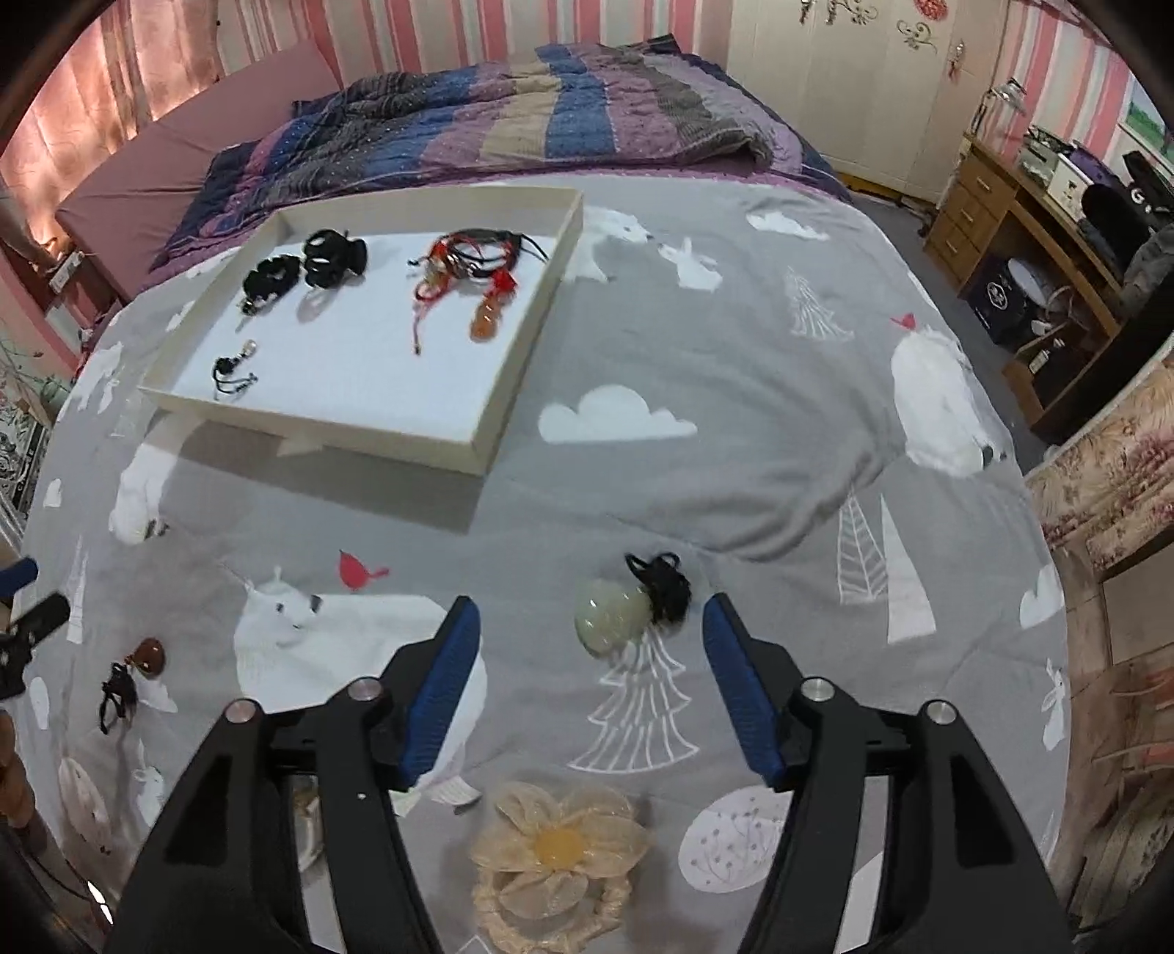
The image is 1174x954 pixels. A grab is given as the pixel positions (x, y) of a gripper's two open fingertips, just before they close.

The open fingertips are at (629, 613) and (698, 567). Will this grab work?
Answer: Yes

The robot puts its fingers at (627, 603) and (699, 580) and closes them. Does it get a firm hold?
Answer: Yes

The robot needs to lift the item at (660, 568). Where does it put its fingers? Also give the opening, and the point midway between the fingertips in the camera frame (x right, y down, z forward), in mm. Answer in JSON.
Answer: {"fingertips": [[625, 609], [701, 569]], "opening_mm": 39, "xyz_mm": [34, 48, 195]}

